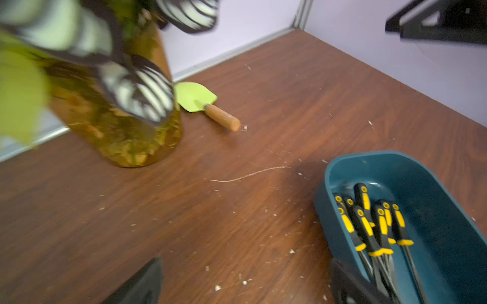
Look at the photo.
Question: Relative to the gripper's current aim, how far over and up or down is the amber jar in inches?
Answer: 6.2 in to the left; 0.1 in up

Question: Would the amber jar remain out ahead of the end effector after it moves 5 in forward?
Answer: yes

